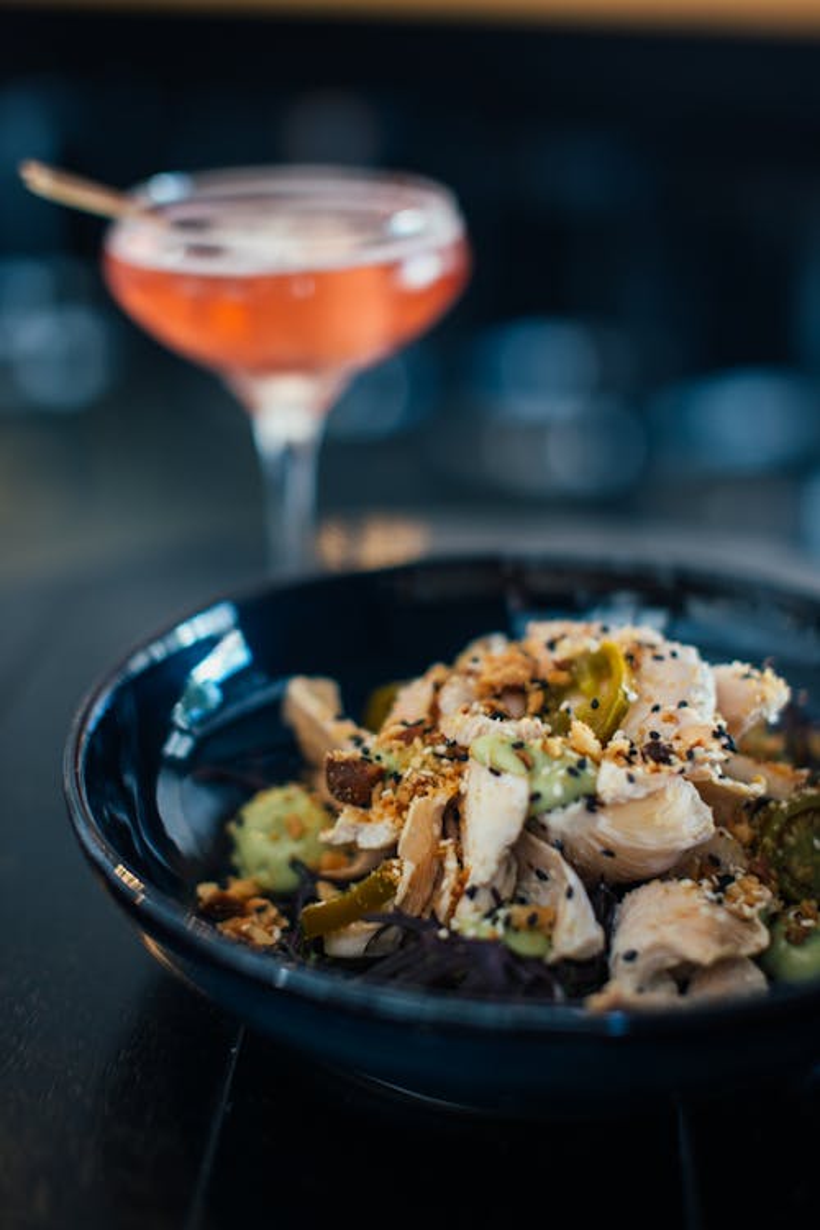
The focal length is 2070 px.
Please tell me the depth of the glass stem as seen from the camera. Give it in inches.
25.9 inches
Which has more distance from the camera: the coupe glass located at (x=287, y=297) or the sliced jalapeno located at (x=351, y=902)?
The coupe glass
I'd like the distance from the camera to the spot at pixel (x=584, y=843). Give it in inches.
17.6 inches
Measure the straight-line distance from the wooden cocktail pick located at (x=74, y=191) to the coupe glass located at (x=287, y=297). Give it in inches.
2.8 inches
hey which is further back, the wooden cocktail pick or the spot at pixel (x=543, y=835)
The wooden cocktail pick
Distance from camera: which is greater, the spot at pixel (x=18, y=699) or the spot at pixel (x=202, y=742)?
The spot at pixel (x=18, y=699)
